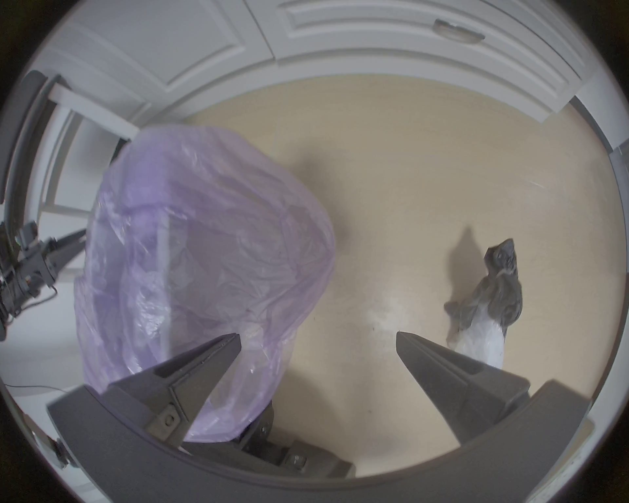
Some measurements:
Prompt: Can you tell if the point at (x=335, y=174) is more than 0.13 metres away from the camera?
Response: yes

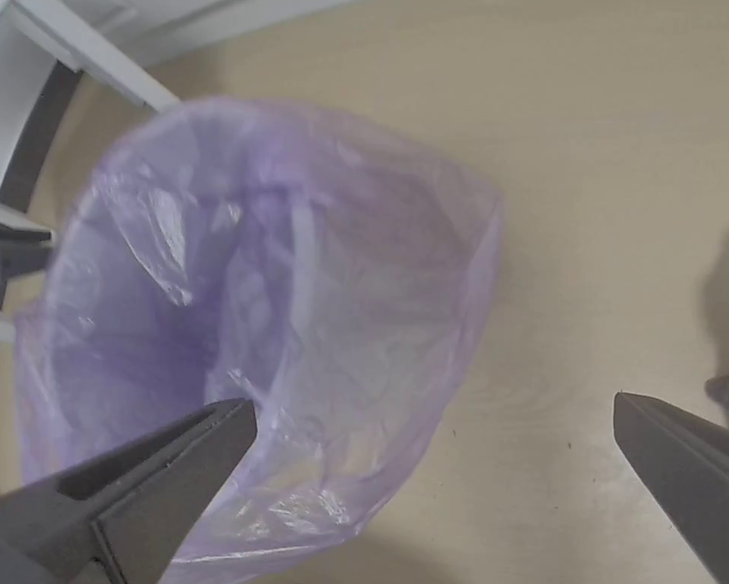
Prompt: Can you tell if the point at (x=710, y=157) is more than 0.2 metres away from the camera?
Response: yes

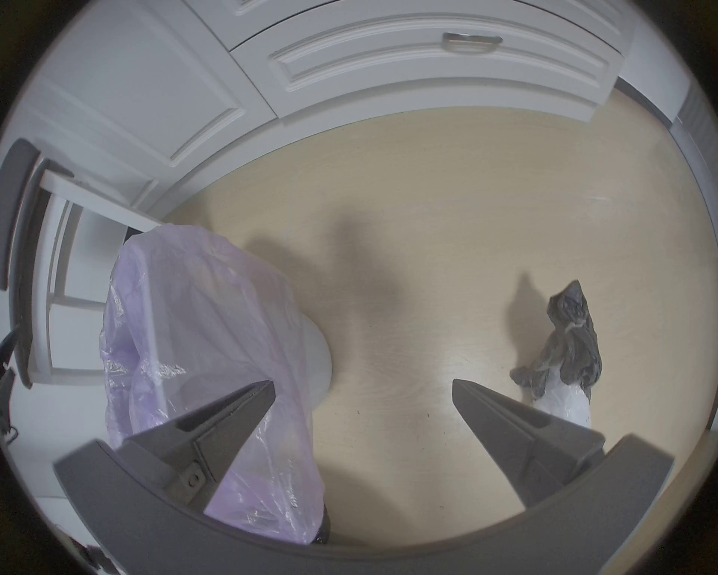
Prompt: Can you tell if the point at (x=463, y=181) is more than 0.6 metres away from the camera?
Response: no

